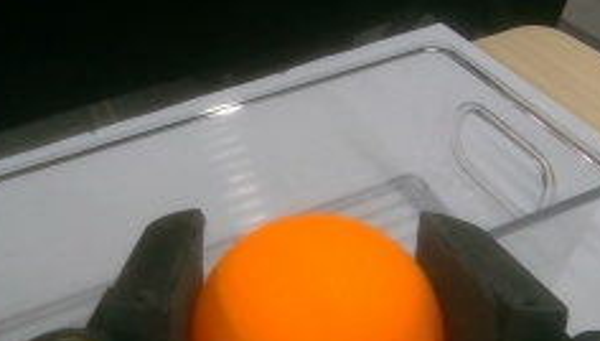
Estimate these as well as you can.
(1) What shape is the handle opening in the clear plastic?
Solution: It is an elongated oval with rounded ends.
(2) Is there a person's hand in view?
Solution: No, there is no person's hand in view.
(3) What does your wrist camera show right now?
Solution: A bright orange rounded object sits between two dark gripper fingers, with a clear plastic container with a handle cutout behind it and a bit of light wood at the upper right.
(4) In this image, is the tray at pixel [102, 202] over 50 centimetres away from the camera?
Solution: No
